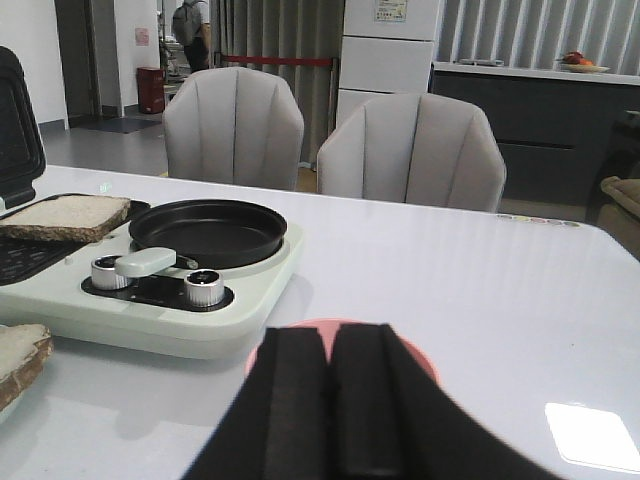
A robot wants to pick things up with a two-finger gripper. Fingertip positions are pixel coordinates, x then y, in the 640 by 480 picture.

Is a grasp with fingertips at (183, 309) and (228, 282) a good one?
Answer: Yes

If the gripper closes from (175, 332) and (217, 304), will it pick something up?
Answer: No

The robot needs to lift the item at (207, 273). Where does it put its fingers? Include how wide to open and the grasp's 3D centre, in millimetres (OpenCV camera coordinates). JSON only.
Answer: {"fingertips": [[170, 295], [236, 292]], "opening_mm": 53, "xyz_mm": [-95, 55, 414]}

